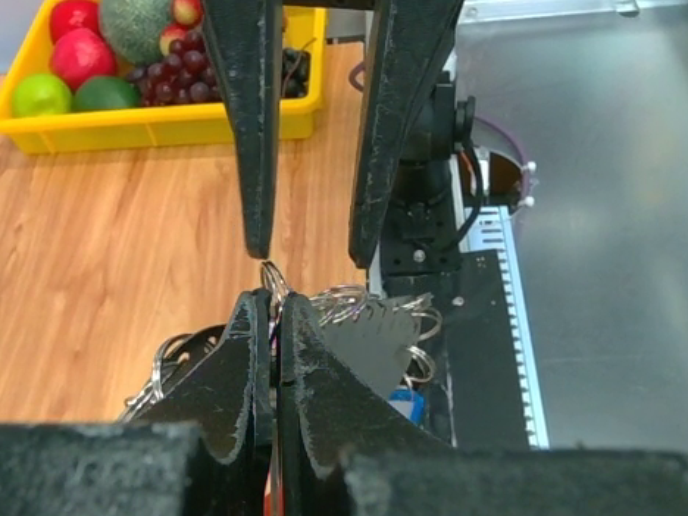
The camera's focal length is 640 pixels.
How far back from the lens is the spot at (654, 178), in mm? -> 615 millimetres
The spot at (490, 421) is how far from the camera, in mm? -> 497 millimetres
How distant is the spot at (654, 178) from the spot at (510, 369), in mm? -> 245 millimetres
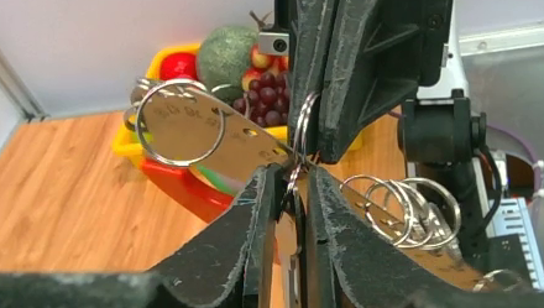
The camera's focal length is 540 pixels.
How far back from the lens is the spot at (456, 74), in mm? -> 543 millimetres
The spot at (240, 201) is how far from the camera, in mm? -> 117 millimetres
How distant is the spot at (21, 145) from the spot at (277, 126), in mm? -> 518 millimetres
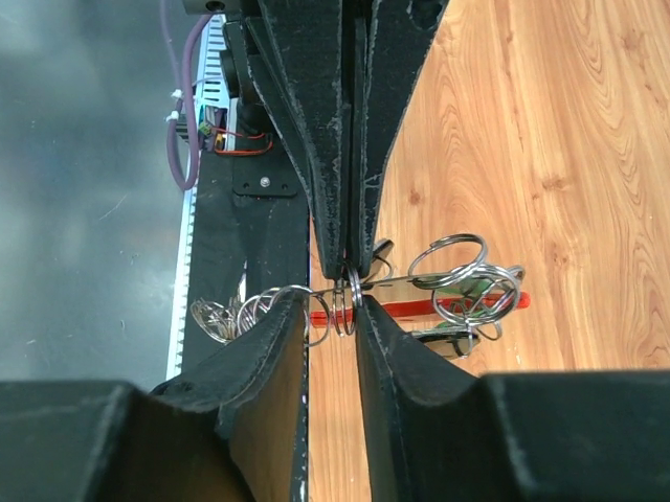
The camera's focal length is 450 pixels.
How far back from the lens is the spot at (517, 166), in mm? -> 521 millimetres
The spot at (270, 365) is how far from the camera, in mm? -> 88 millimetres
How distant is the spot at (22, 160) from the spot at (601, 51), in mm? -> 711 millimetres
